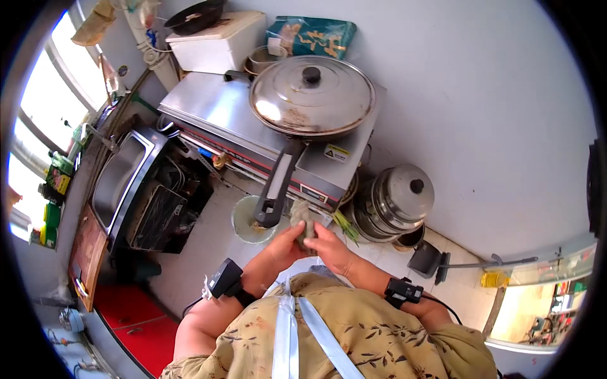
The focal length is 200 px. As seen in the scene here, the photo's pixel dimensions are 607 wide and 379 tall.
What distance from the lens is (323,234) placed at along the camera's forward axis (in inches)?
15.15

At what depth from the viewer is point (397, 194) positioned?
0.679 metres

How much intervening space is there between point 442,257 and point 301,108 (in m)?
1.535

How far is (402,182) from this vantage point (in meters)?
0.693

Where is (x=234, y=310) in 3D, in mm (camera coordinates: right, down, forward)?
(-120, 202, 261)

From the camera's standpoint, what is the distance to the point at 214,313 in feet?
0.820

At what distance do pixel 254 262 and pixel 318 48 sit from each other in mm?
597

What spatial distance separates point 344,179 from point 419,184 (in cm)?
41.1

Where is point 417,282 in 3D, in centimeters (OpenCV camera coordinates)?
(85.6, 72.2, 119.7)

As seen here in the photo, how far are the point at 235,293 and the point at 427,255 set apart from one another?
4.938 ft

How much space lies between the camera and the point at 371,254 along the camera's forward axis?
4.092ft

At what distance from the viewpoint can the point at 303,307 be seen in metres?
0.244

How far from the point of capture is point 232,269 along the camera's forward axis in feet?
0.939

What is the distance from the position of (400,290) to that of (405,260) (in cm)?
124.2

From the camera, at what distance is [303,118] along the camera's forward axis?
0.366 metres

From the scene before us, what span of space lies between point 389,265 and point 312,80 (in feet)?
4.412

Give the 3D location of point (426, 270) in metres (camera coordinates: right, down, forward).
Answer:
(0.937, 0.640, 1.214)

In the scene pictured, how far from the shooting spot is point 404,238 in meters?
1.241
